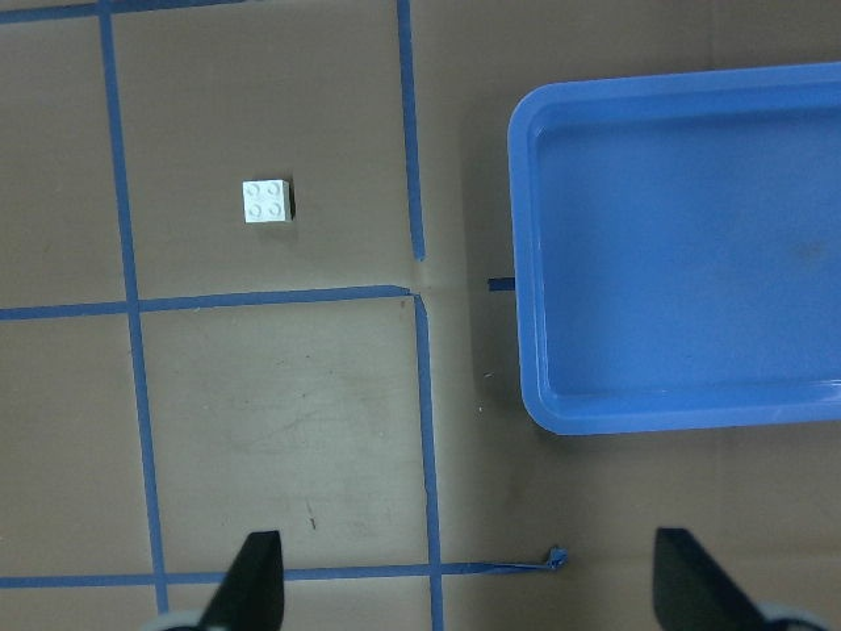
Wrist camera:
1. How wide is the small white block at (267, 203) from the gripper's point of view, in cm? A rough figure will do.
About 4 cm.
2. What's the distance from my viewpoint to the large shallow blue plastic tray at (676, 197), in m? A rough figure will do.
Depth: 0.48 m.
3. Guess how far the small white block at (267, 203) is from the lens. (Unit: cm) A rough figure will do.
48 cm, roughly.
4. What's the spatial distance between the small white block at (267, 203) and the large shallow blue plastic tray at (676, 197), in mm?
321 mm or so.
